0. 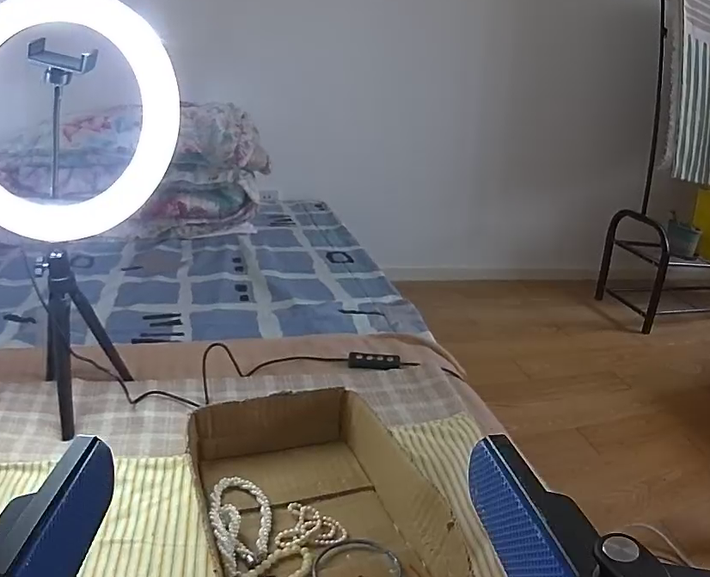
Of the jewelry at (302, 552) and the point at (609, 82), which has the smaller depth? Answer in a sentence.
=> It looks like the jewelry at (302, 552) is nearer.
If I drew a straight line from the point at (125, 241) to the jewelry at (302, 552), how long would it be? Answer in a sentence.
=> I get 103.2cm.
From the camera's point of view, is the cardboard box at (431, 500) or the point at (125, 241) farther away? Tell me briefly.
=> Probably the point at (125, 241).
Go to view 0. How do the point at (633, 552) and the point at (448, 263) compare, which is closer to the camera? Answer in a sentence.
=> The point at (633, 552) is nearer.
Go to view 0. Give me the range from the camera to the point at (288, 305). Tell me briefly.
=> About 92.1cm from the camera.
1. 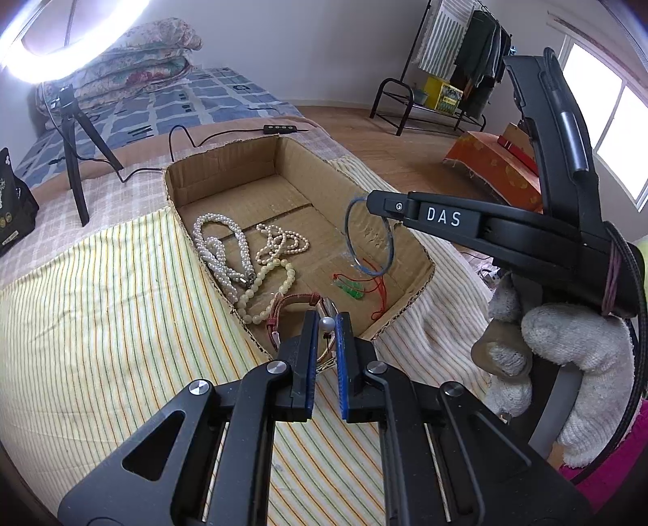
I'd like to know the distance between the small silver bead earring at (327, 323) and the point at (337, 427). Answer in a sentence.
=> The distance is about 11.1cm.
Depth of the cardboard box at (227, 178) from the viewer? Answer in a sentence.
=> The camera is 29.1cm from the cardboard box at (227, 178).
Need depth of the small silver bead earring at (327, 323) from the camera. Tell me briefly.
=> Roughly 11.7cm from the viewpoint.
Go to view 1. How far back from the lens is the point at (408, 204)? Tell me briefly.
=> Depth: 11.8cm.
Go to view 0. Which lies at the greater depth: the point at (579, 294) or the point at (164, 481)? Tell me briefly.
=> Looks like the point at (579, 294).
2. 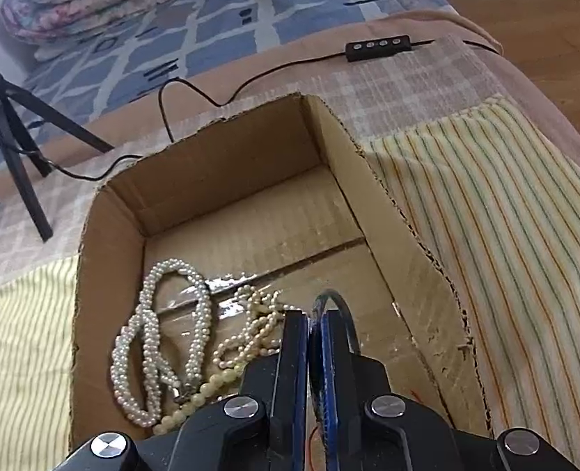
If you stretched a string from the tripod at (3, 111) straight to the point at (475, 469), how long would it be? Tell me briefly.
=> Straight line: 46.5cm.
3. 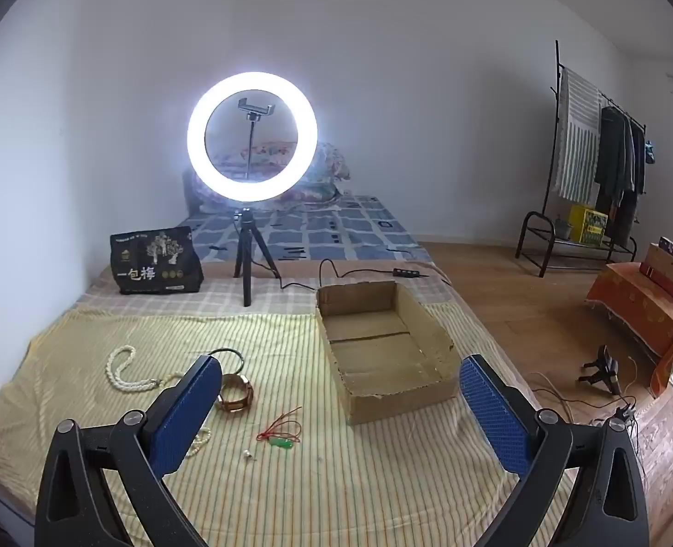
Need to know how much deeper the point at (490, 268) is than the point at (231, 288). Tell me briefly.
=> Roughly 98.1cm.
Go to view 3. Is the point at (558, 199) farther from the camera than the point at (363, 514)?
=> Yes.
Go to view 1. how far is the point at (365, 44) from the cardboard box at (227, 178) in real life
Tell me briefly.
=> Around 188.1cm.
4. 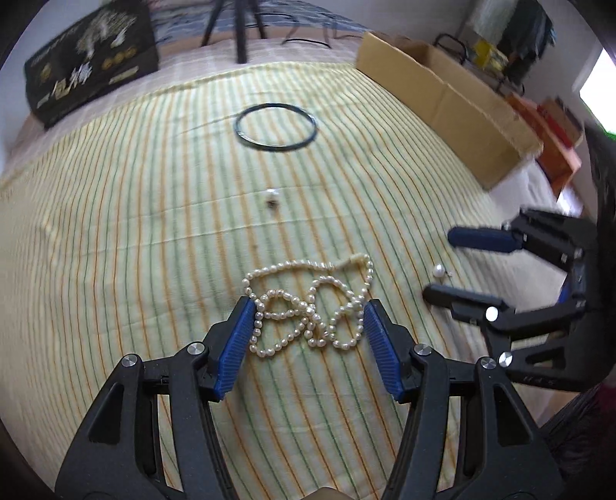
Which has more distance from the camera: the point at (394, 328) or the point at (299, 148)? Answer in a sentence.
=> The farther one is the point at (299, 148).
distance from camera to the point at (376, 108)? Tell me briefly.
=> Looks like 21.7cm.
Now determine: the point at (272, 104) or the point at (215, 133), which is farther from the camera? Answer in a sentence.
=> My answer is the point at (272, 104).
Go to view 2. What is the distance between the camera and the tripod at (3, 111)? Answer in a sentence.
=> It's about 35.2cm away.
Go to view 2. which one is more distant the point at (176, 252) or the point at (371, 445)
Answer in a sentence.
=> That would be the point at (176, 252).
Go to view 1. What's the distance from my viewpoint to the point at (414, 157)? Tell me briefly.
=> Somewhere near 138.1cm.
